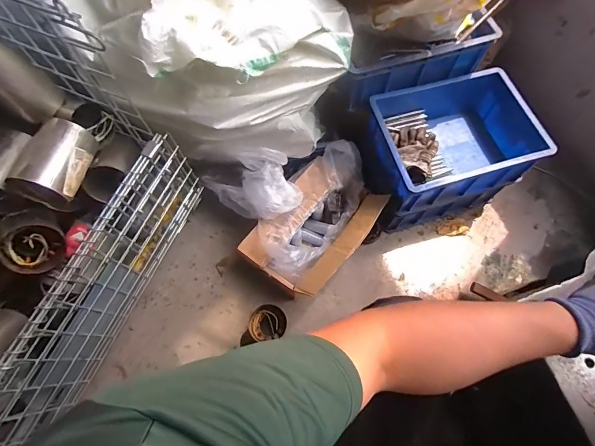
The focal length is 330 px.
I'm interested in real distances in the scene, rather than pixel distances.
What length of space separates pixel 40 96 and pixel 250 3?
1.355 ft

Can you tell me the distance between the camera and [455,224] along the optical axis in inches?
39.51

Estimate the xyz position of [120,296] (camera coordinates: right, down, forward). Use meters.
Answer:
(-0.387, 0.162, 0.754)

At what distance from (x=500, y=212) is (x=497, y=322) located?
78.2 cm

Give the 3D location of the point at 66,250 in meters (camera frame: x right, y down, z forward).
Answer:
(-0.432, 0.053, 0.651)

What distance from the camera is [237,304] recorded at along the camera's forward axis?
3.093ft

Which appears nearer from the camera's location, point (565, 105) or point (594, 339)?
point (594, 339)

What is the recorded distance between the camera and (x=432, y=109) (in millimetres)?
990

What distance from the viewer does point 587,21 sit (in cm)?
94.0

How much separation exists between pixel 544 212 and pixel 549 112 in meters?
0.369

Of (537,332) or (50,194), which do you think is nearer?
(537,332)

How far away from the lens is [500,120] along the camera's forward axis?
92.8 cm

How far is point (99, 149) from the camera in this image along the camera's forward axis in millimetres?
696

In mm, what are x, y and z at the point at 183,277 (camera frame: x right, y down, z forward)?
(-323, 156, 973)

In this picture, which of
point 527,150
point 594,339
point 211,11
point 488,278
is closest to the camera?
point 594,339

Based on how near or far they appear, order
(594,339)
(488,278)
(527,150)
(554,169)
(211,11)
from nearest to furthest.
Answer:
(594,339) < (211,11) < (527,150) < (488,278) < (554,169)

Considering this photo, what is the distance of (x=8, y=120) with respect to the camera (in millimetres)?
737

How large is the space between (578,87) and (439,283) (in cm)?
77.1

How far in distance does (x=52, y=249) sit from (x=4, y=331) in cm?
15.0

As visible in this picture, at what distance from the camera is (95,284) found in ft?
2.209

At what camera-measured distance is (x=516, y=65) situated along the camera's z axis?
3.862 ft

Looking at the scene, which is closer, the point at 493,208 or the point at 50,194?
the point at 50,194

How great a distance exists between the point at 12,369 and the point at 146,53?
548mm
